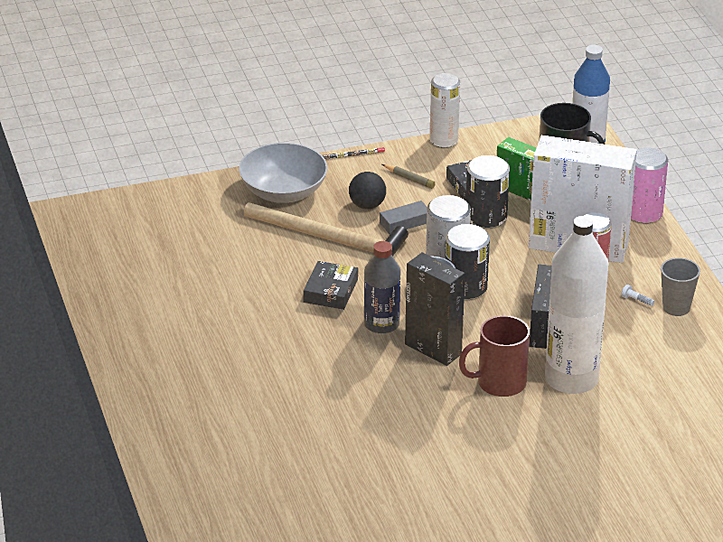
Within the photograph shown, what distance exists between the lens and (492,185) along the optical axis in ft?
14.130

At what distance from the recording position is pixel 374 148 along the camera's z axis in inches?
179.02

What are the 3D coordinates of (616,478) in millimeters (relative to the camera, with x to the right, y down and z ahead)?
(394, 320, 3850)

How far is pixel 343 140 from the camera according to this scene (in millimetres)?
6147

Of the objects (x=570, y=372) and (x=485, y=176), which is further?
(x=485, y=176)

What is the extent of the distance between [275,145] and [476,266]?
1.715ft

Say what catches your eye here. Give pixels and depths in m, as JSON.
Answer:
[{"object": "can", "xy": [469, 256], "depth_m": 4.145}, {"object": "cup", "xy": [679, 285], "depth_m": 4.122}]

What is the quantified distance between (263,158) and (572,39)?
86.95 inches

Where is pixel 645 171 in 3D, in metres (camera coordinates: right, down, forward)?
(0.491, -0.173, 4.310)

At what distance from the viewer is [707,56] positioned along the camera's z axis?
646.5 cm

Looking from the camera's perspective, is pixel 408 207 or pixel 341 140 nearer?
pixel 408 207

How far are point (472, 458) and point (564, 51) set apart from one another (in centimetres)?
275.6

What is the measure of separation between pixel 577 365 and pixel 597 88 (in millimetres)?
699

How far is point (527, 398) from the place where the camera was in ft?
13.123

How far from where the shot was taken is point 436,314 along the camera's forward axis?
13.186ft

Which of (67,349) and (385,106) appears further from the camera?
(385,106)

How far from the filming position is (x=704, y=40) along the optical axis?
21.416 feet

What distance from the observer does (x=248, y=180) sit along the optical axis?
4.440 m
